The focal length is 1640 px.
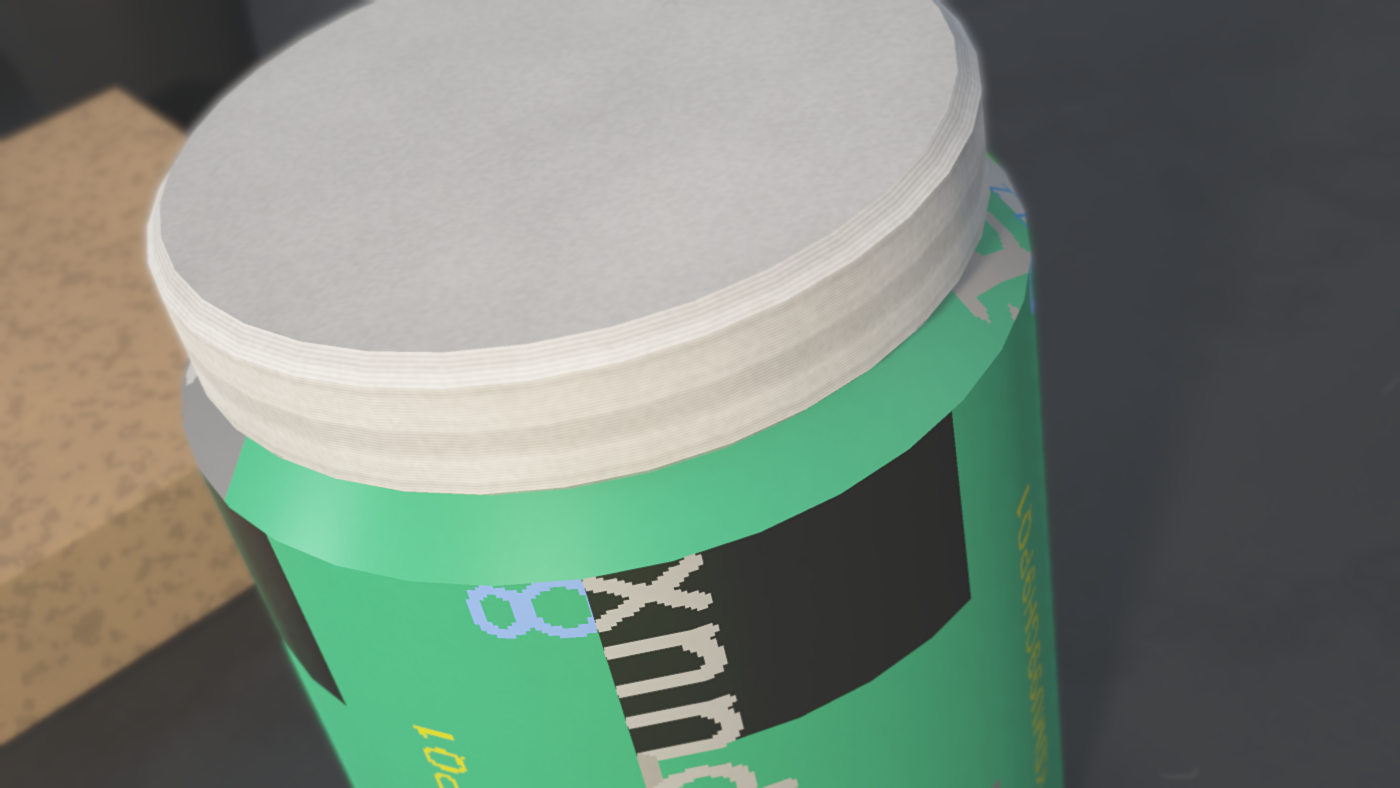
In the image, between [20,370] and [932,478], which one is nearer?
[932,478]

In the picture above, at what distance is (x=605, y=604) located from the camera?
13.5cm

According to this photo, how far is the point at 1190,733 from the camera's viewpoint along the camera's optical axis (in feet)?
0.717

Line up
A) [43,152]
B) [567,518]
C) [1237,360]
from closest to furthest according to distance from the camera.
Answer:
1. [567,518]
2. [1237,360]
3. [43,152]

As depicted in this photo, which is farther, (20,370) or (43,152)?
(43,152)

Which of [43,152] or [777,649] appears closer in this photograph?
[777,649]

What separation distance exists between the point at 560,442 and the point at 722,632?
2.3cm

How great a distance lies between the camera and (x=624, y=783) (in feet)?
0.490

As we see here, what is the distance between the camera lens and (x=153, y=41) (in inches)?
15.44

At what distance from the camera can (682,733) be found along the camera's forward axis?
0.477 ft

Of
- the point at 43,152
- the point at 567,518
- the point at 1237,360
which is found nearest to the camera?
the point at 567,518

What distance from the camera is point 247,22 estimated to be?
41.8 cm

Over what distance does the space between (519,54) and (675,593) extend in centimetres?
6.0

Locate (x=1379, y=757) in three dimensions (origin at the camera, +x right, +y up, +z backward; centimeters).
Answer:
(8.7, -4.7, -21.1)

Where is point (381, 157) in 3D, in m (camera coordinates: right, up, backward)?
(-0.029, 0.022, -0.152)

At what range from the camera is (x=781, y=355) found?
12.9 cm

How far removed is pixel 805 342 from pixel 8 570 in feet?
0.534

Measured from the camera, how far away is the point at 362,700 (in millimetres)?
155

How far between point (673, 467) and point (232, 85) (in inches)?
12.40

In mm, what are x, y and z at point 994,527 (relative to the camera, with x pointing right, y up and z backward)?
(28, -13, -155)

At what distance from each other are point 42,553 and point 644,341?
157 millimetres

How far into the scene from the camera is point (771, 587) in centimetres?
13.7

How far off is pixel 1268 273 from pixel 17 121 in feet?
1.047
